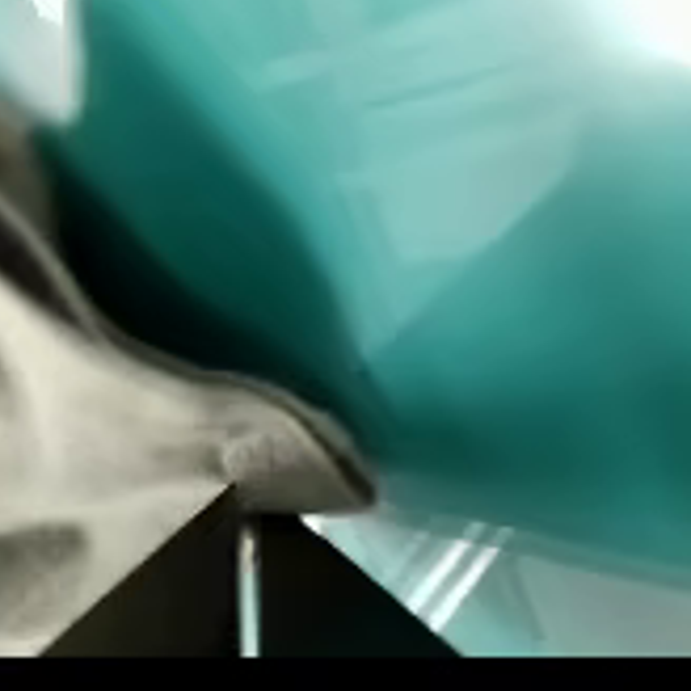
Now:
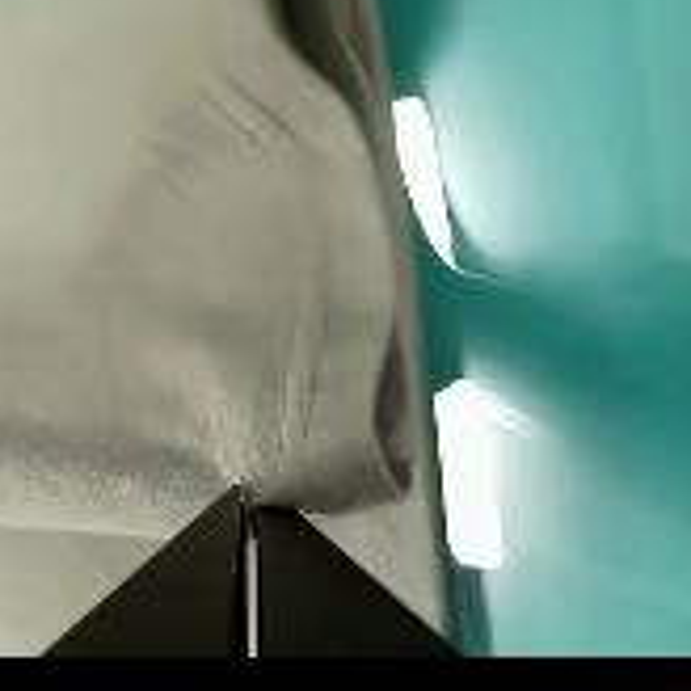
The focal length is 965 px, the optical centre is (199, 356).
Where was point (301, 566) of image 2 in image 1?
on the gripper
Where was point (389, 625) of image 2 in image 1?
on the gripper
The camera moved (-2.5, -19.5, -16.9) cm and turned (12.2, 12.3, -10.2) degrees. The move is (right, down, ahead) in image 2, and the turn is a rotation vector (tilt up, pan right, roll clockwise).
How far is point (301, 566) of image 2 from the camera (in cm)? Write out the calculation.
Same point in image 1: it moves with the camera, so can't triangulate
Estimated depth: about 15.4 cm
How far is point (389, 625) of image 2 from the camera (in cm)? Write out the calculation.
Same point in image 1: it moves with the camera, so can't triangulate
Estimated depth: about 13.3 cm
